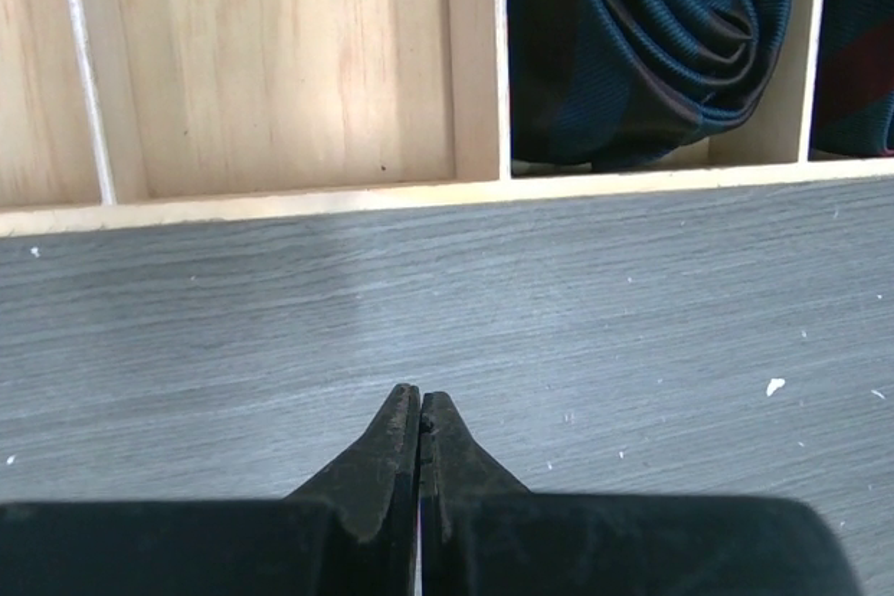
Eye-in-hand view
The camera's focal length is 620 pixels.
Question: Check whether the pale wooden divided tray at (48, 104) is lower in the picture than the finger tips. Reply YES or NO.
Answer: NO

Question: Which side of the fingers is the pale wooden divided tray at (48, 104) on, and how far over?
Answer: 11.3 centimeters to the left

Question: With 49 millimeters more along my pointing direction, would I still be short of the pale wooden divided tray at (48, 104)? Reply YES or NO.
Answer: YES

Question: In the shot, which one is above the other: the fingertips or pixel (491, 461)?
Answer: the fingertips

